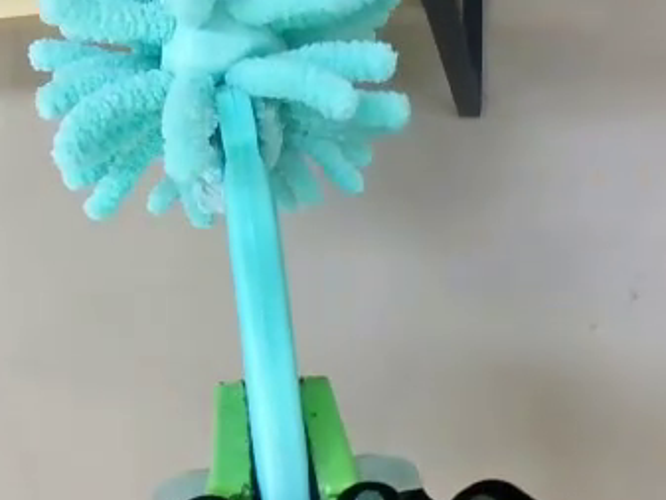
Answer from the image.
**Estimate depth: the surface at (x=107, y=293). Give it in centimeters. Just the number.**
41.6

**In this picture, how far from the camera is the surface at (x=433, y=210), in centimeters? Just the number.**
37.1

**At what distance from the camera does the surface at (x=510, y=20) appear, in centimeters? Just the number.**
36.4

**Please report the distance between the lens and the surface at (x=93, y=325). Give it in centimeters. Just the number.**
41.7

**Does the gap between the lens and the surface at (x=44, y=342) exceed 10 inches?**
Yep.

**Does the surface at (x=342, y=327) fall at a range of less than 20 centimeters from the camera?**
Nope.

